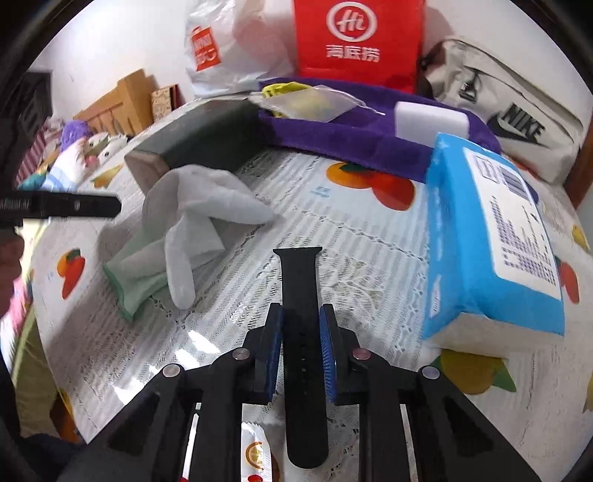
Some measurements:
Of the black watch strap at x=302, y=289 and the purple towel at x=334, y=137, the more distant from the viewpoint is the purple towel.
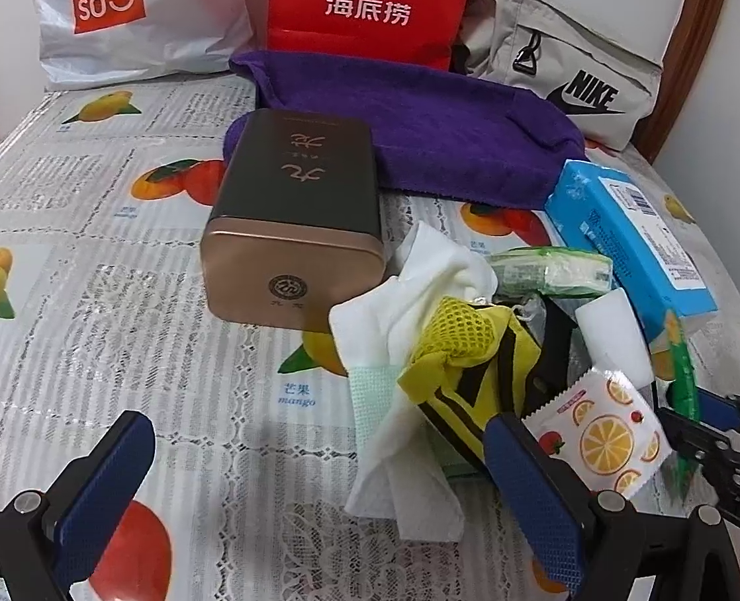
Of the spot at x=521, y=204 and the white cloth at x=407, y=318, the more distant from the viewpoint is the spot at x=521, y=204.
